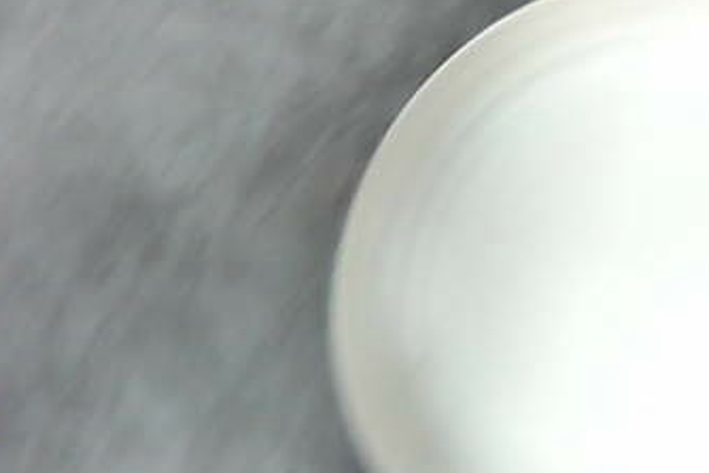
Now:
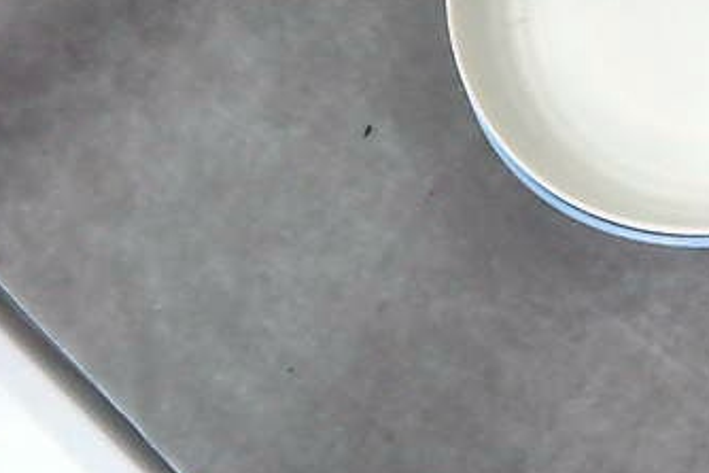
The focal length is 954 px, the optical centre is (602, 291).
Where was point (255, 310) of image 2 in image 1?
out of view
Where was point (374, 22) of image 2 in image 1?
[282, 370]
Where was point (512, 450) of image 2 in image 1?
out of view
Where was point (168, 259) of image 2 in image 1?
out of view
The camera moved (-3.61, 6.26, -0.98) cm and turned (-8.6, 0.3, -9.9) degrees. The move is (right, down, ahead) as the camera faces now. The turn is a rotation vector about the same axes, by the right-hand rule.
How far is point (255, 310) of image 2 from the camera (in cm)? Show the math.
Match in image 1: out of view, so can't triangulate
Estimated depth ≈ 38.3 cm
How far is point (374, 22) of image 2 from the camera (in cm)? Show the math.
Match in image 1: (282, 370)
Lens distortion: small
Without the rotation = (282, 370) rotated by (8.6, -0.3, 9.9) degrees = (279, 170)
Parallax in y = 170 − 22 = 148 px
Pixels from centre = 170 − 291 = -121 px
Depth = (focal length × move down − pixels from centre × move ahead) / parallax = (954 × 6.26 − (-121) × (-0.98)) / 148 = (5972.04 − 118.58) / 148 = 5853.46 / 148 = 39.6 cm
